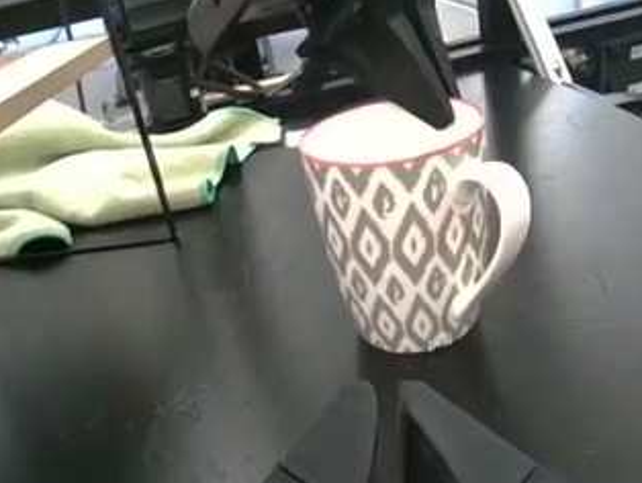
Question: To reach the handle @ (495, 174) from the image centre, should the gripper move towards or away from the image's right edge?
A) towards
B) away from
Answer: A

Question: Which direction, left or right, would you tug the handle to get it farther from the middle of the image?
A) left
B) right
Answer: B

